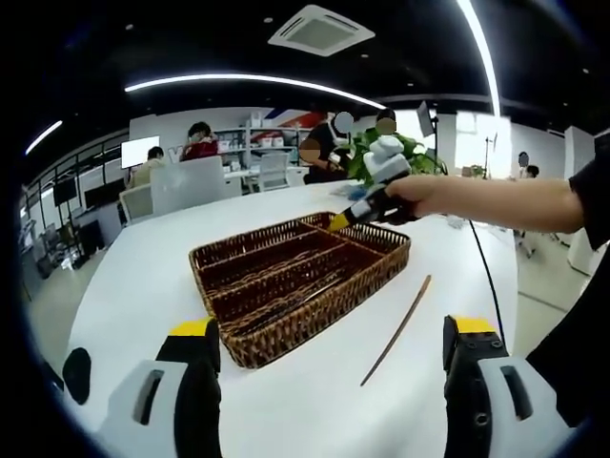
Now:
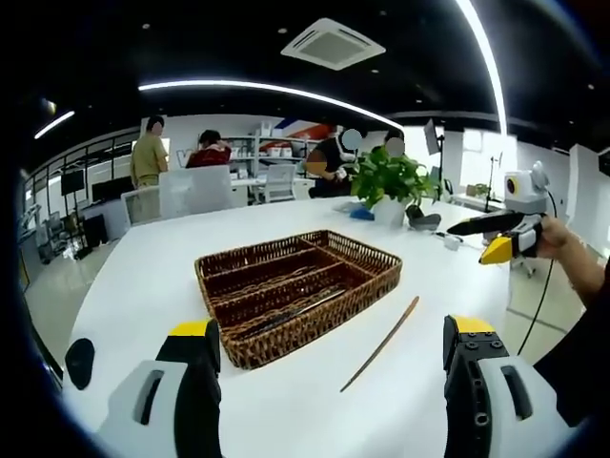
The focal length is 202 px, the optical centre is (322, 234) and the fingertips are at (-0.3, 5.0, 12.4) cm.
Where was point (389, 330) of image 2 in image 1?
[406, 312]
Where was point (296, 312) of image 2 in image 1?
[303, 299]
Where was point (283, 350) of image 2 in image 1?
[292, 343]
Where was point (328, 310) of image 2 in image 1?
[339, 294]
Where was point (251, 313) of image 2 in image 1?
[253, 304]
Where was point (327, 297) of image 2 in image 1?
[335, 280]
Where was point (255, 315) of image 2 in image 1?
[258, 306]
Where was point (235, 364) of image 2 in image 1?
[240, 364]
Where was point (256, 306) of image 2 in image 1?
[258, 296]
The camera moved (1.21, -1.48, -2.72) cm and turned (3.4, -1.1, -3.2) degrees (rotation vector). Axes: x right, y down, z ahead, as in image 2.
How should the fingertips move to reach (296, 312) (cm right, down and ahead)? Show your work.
Same point in image 1: (303, 299)
Lens distortion: small
With the camera's turn undone = (303, 299) rotated by (-3.4, 1.1, 3.2) degrees = (303, 311)
Disparity in x = 303 − 296 = 7 px, too small to triangulate
Depth ≈ 29.1 cm
Right of the camera ≈ -3.9 cm
Down from the camera ≈ 11.9 cm
From the fingertips = (right, down, depth) − fingertips = (-3.9, 11.9, 29.1) − (-0.3, 5.0, 12.4) = (-3.6, 6.9, 16.7) cm
Between the fingers? no
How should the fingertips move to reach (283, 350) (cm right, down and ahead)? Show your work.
Same point in image 1: (292, 343)
Lens distortion: too large to triangulate
Depth ≈ 21.8 cm
Right of the camera ≈ -4.9 cm
Down from the camera ≈ 14.4 cm
From the fingertips = (right, down, depth) − fingertips = (-4.9, 14.4, 21.8) − (-0.3, 5.0, 12.4) = (-4.6, 9.4, 9.4) cm
Between the fingers? no
